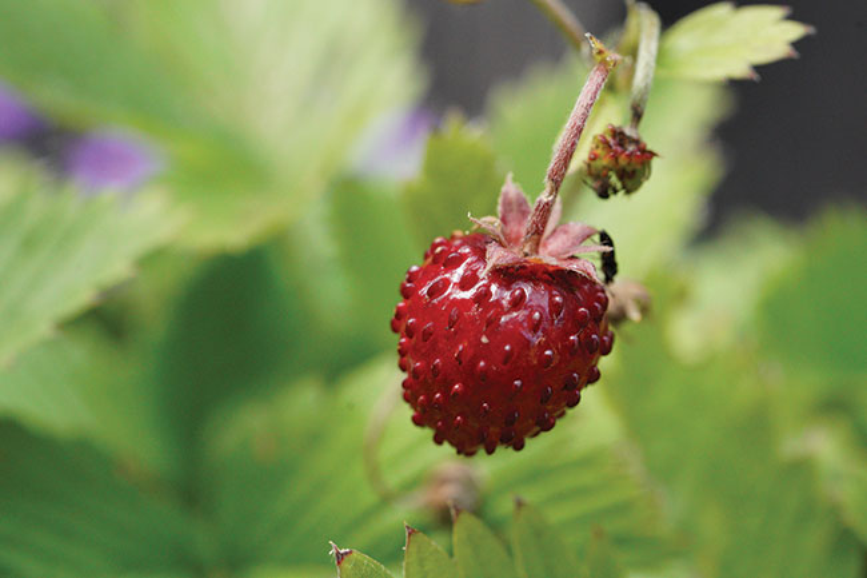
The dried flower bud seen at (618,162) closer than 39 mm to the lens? no
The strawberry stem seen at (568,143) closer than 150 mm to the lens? yes
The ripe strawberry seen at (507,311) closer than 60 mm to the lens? no
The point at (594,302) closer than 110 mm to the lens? yes
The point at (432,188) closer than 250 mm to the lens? yes
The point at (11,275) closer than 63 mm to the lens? no
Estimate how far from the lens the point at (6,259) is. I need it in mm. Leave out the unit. 110
